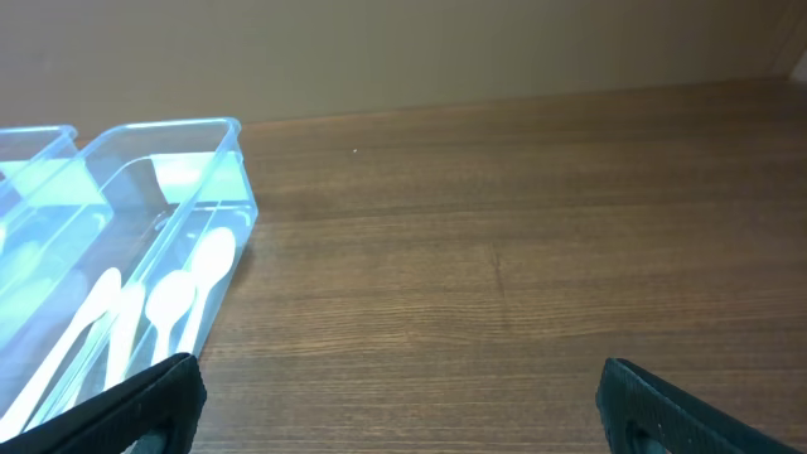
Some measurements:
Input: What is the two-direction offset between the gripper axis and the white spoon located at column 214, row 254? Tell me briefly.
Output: You'd move 6.4 inches left and 3.9 inches down.
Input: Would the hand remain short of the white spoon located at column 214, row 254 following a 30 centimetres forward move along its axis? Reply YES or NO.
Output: NO
